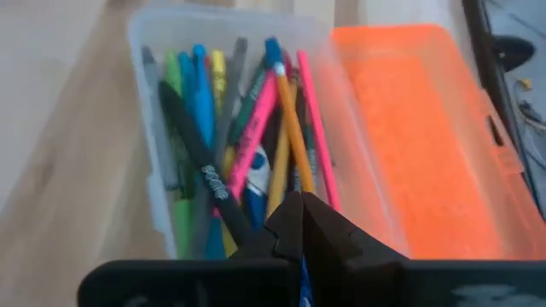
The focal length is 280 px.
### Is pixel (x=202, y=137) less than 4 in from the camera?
No

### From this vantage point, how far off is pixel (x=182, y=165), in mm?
~148 mm

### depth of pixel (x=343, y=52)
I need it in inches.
~9.5 in

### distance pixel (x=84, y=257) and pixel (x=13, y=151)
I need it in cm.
~6.2 cm

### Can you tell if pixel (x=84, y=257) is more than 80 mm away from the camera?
Yes

